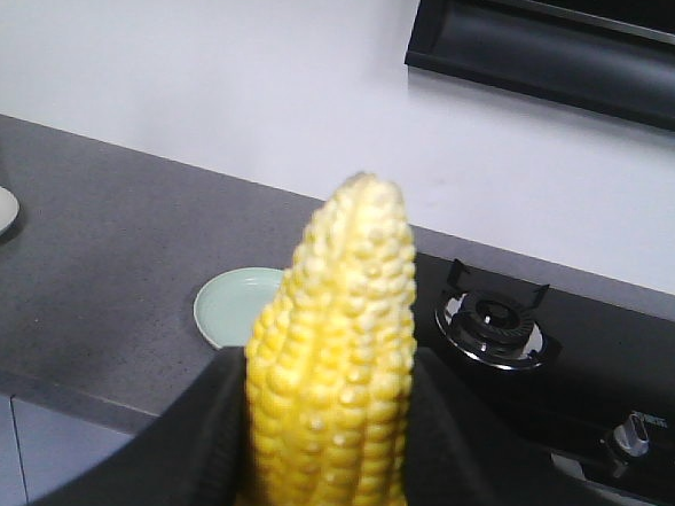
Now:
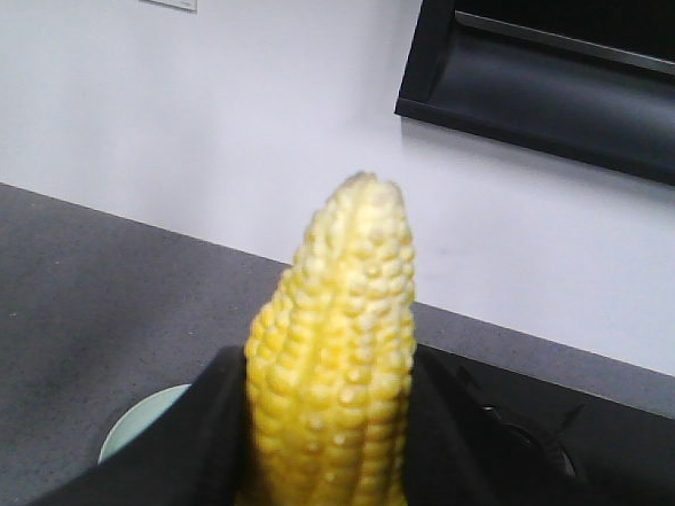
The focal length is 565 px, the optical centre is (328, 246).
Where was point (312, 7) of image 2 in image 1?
out of view
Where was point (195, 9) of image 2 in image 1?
out of view
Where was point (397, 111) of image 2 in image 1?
[406, 62]
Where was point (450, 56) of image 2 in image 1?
[448, 17]
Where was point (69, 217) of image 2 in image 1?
[131, 156]
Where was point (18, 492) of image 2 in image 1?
[134, 330]
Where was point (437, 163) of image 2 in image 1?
[436, 106]
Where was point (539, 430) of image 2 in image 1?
[514, 303]
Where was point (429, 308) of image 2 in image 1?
[428, 230]
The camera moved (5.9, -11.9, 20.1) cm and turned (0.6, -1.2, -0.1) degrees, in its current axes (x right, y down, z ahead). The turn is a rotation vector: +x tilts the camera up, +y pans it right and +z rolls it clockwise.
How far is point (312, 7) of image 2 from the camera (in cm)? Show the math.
Same point in image 1: out of view, so can't triangulate
Depth ≈ 72.9 cm
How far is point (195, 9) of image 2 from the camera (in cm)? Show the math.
Same point in image 1: out of view, so can't triangulate
Depth ≈ 76.2 cm
